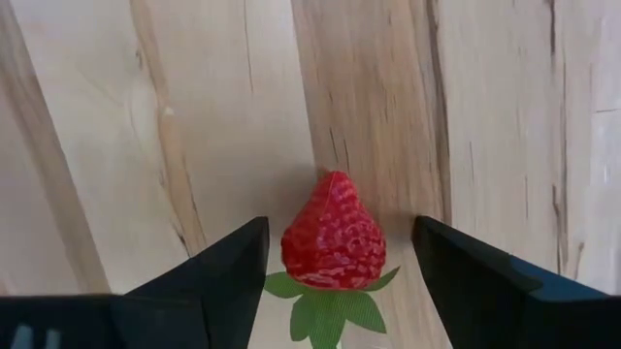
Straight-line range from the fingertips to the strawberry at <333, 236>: 2 cm.
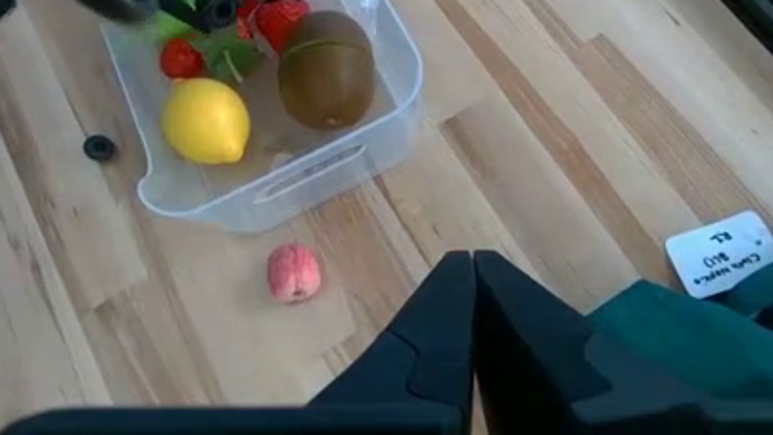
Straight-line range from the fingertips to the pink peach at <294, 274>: 24 cm.
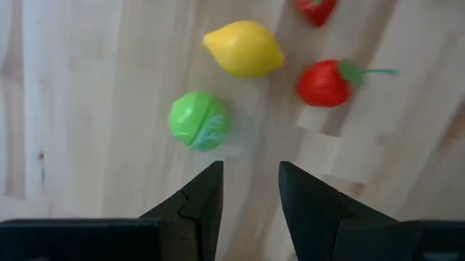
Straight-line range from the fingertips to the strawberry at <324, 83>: 11 cm.
